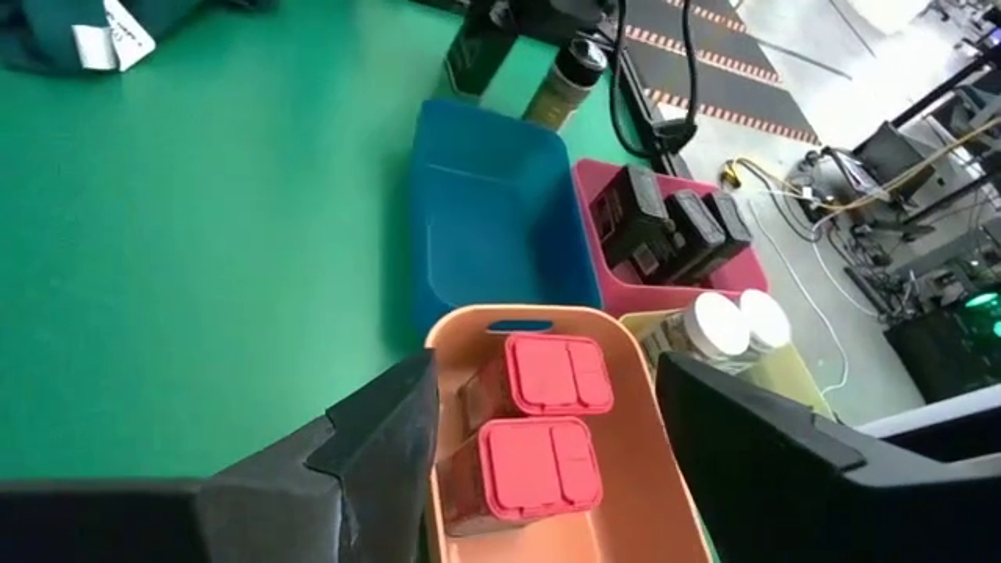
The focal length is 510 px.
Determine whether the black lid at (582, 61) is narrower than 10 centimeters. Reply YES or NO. YES.
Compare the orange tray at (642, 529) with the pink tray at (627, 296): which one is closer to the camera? Between the orange tray at (642, 529) and the pink tray at (627, 296), the one more in the foreground is the orange tray.
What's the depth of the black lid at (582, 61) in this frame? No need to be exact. The range from the camera to the black lid at (582, 61) is 45 centimeters.
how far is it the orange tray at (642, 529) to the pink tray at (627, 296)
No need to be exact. The orange tray at (642, 529) and the pink tray at (627, 296) are 16 centimeters apart.
